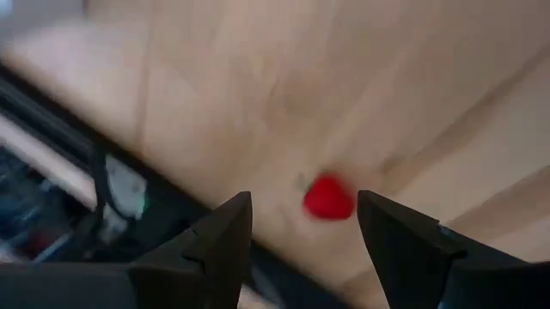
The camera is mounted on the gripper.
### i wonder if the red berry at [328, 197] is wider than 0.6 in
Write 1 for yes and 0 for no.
1

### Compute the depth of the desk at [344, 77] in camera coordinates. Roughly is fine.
around 6 in

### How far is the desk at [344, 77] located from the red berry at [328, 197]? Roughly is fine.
around 3 in

